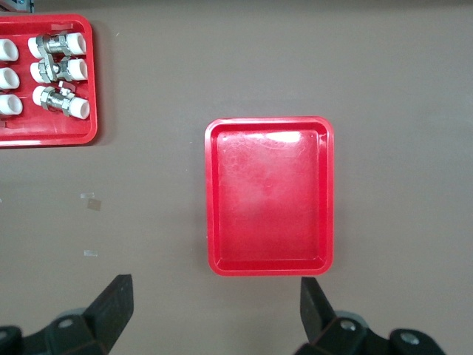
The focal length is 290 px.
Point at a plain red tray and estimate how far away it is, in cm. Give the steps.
Position in the image: (269, 196)
Edges: (269, 117), (269, 275)
Apparent span = 275 - 117 = 158 px
Actual span ≈ 33.1 cm
Distance = focal length · actual span / apparent span = 290 · 33.1 / 158 = 60.8 cm
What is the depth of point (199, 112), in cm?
61.6
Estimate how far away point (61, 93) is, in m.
0.583
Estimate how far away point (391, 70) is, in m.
0.600
